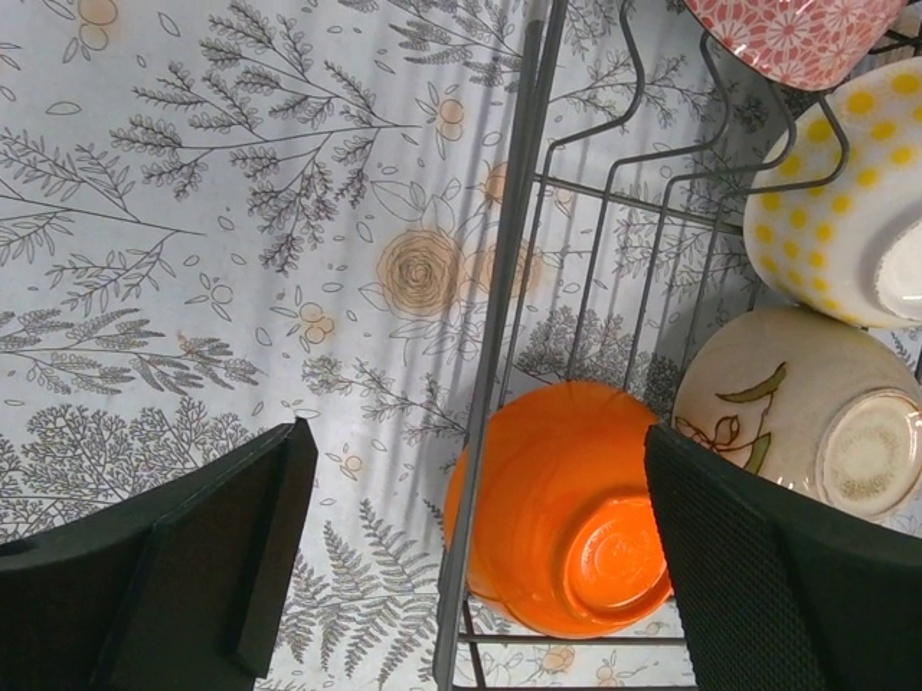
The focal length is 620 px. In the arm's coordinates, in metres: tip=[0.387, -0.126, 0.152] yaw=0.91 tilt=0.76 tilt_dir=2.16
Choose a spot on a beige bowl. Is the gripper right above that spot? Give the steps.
Beige bowl: pixel (797, 396)
Where the gripper would land: (389, 346)
Error right in the picture: about 0.158 m
Error up in the picture: about -0.016 m
Picture right, in the arm's axes = (cos(yaw), sin(yaw)) = (cos(0.91), sin(0.91)) = (0.614, 0.790)
Picture up, in the arm's axes = (-sin(yaw), cos(yaw)) = (-0.790, 0.614)
Move = error right * picture right + error up * picture up = 0.158 * (0.614, 0.790) + (-0.016) * (-0.790, 0.614) = (0.110, 0.115) m
Target = tip + move = (0.387, -0.126) + (0.110, 0.115) = (0.497, -0.011) m
Distance to move = sqrt(0.110^2 + 0.115^2) = 0.159 m
Lined up (within 0.02 m)? 0.159 >= 0.02, so no
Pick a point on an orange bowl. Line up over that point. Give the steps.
Orange bowl: pixel (568, 569)
Where the gripper would land: (389, 346)
Error right in the picture: about 0.055 m
Error up in the picture: about -0.077 m
Picture right, in the arm's axes = (cos(yaw), sin(yaw)) = (cos(0.91), sin(0.91)) = (0.614, 0.790)
Picture up, in the arm's axes = (-sin(yaw), cos(yaw)) = (-0.790, 0.614)
Move = error right * picture right + error up * picture up = 0.055 * (0.614, 0.790) + (-0.077) * (-0.790, 0.614) = (0.095, -0.004) m
Target = tip + move = (0.387, -0.126) + (0.095, -0.004) = (0.482, -0.130) m
Distance to move = sqrt(0.095^2 + (-0.004)^2) = 0.095 m
Lined up already (within 0.02 m)? 0.095 >= 0.02, so no
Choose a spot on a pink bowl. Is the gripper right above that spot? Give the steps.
Pink bowl: pixel (801, 39)
Where the gripper would land: (389, 346)
Error right in the picture: about 0.135 m
Error up in the picture: about 0.118 m
Picture right, in the arm's axes = (cos(yaw), sin(yaw)) = (cos(0.91), sin(0.91)) = (0.614, 0.790)
Picture up, in the arm's axes = (-sin(yaw), cos(yaw)) = (-0.790, 0.614)
Move = error right * picture right + error up * picture up = 0.135 * (0.614, 0.790) + 0.118 * (-0.790, 0.614) = (-0.010, 0.179) m
Target = tip + move = (0.387, -0.126) + (-0.010, 0.179) = (0.377, 0.053) m
Distance to move = sqrt((-0.010)^2 + 0.179^2) = 0.179 m
Lined up (within 0.02 m)? 0.179 >= 0.02, so no
